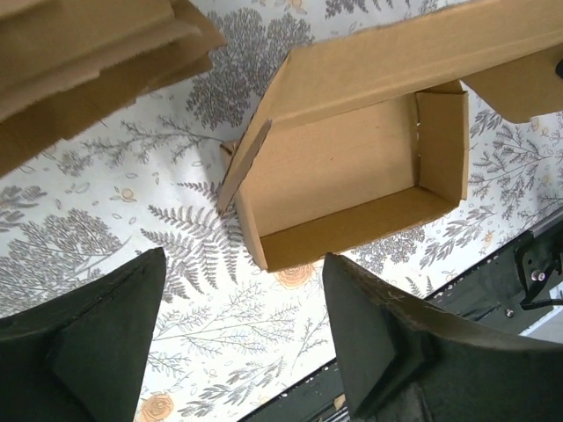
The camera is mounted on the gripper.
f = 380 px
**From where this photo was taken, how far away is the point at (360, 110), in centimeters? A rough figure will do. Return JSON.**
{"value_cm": 33}

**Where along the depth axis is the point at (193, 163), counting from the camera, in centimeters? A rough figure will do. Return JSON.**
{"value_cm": 30}

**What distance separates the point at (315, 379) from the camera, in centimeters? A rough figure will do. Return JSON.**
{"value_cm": 39}

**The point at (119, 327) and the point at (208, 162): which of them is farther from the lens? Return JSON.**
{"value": "point at (208, 162)"}

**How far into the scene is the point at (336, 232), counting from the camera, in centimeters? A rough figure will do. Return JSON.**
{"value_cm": 33}

